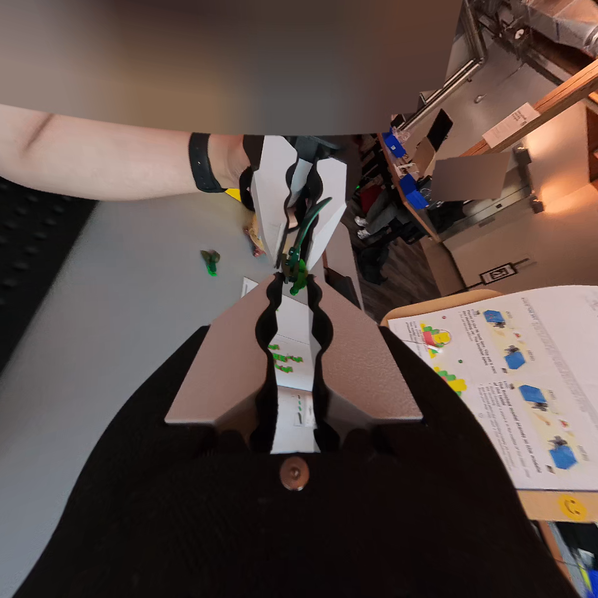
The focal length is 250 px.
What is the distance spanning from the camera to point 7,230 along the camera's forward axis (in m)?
0.262

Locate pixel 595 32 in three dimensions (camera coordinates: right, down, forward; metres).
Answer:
(3.171, -2.854, 2.688)

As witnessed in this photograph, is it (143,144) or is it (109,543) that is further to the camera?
(143,144)

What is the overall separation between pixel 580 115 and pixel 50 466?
24.599ft

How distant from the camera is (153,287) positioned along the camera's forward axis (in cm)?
36.3

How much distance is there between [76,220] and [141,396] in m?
0.365

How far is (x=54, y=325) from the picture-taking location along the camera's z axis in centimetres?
27.3

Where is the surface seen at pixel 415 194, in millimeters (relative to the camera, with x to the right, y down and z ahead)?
(981, -886, 2122)

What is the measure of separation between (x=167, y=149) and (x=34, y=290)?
0.202m

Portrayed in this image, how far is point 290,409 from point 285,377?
5.3 cm

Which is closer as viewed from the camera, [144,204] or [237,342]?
[237,342]

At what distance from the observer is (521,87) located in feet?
15.816

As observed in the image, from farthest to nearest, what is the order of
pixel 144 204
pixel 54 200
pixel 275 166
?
pixel 144 204 → pixel 54 200 → pixel 275 166

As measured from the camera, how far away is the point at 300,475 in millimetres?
52

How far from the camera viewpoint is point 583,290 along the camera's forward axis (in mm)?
425

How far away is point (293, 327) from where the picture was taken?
0.531m

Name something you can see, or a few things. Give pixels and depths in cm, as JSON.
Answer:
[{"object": "white booklet page", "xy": [291, 323], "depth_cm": 53.1}, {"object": "black wristband", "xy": [202, 163], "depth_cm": 25.9}, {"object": "long thin leaf", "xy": [317, 209], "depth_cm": 14.5}]

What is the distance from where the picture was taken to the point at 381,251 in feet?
8.346
